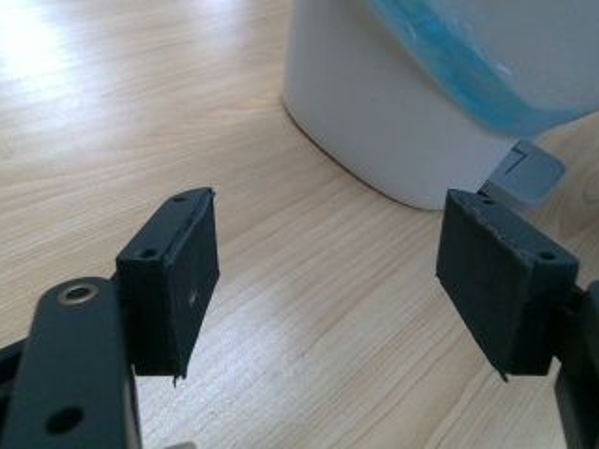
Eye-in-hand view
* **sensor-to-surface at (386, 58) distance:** 0.22 m
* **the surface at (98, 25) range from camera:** 0.36 m
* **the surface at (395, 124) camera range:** 0.24 m
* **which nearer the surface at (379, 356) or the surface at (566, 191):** the surface at (379, 356)
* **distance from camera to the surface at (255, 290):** 0.22 m
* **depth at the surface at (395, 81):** 0.22 m
